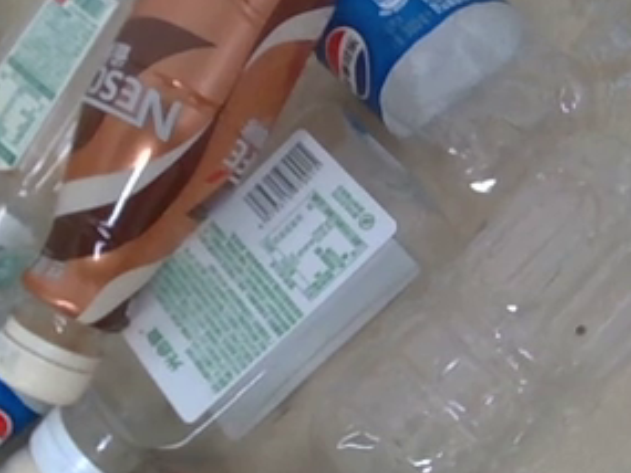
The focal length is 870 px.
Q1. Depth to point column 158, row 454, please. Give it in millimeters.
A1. 284 millimeters

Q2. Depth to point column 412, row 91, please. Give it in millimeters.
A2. 280 millimeters

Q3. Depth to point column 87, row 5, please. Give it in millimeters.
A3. 306 millimeters

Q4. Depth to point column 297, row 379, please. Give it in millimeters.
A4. 302 millimeters

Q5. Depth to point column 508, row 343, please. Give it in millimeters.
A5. 237 millimeters

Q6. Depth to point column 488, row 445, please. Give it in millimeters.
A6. 235 millimeters

